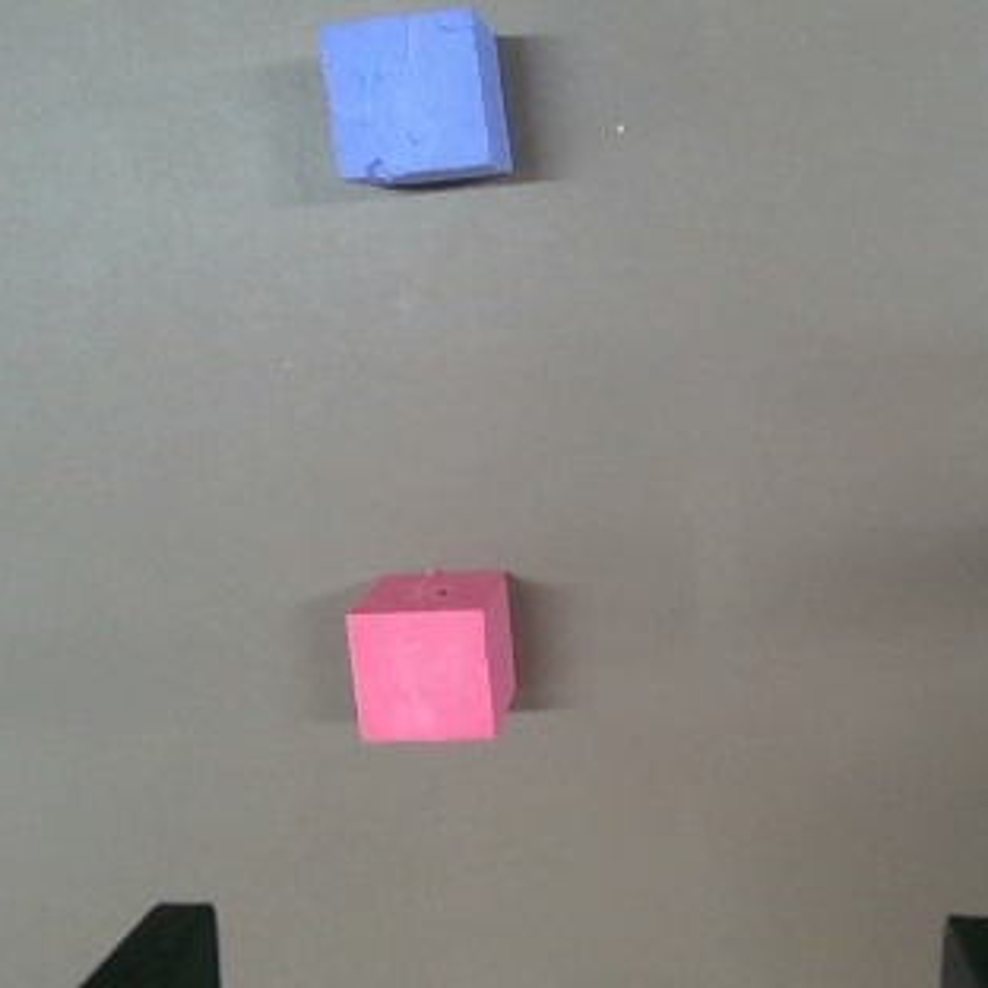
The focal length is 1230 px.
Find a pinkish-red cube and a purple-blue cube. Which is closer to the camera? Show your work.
Pinkish-red cube: at (429, 634), depth ≈ 52.4 cm
Purple-blue cube: at (413, 80), depth ≈ 47.5 cm
Compare the depths: 47.5 < 52.4
Closer: purple-blue cube
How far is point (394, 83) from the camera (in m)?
0.47
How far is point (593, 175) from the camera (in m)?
0.53
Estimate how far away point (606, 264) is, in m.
0.54
